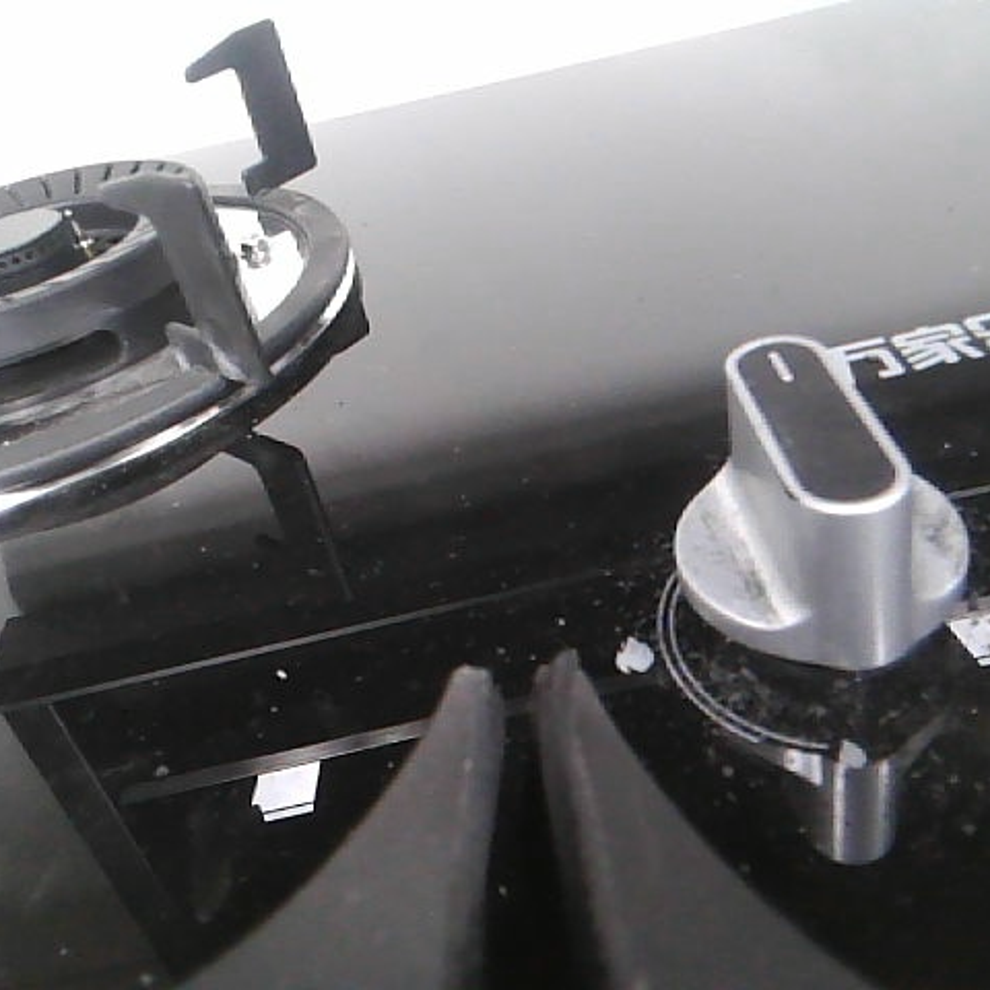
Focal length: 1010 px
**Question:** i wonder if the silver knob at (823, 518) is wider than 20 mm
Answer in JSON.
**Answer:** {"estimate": true}

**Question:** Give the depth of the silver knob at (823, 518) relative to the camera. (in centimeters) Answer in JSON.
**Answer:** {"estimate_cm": 13.1}

